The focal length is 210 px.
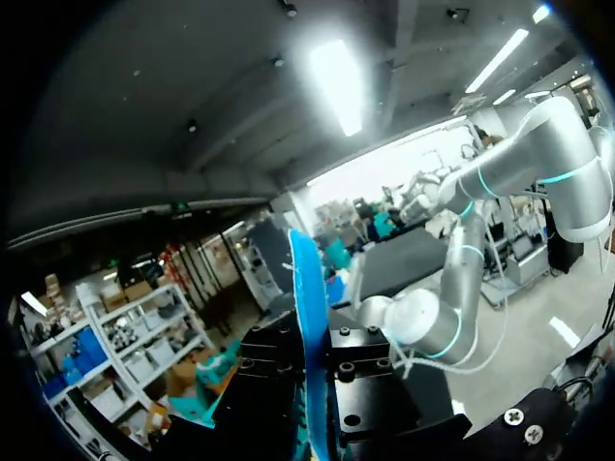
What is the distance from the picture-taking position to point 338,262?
6.316 ft

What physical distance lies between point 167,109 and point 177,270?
208.1 centimetres

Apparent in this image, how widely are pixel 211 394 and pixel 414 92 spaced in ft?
19.415

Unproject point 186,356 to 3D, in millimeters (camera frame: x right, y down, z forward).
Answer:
(-1470, 1491, 1787)

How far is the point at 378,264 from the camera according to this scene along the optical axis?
164.1 cm

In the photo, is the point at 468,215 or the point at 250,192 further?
the point at 250,192

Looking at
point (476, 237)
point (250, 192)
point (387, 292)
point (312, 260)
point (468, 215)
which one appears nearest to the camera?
point (312, 260)

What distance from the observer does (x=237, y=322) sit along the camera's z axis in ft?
11.201

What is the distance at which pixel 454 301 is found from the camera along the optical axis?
0.295m

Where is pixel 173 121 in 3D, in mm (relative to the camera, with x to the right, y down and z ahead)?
(-1853, -1517, 2086)

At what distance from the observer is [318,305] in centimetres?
9.1

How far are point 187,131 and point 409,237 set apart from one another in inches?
131.33

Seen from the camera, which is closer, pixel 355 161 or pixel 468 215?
pixel 468 215

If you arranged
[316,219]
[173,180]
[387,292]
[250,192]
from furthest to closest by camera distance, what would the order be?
1. [316,219]
2. [250,192]
3. [173,180]
4. [387,292]

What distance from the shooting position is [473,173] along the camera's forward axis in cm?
32.7

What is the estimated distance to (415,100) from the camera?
3.723m

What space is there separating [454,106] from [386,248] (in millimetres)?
5054

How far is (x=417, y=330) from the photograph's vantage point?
253 mm

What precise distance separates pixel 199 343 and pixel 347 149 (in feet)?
17.948

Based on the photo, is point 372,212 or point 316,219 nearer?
point 372,212

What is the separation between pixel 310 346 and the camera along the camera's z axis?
3.23 inches

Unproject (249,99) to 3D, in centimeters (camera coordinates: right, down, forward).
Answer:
(-82.1, -183.5, 235.3)

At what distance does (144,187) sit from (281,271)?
238.1cm
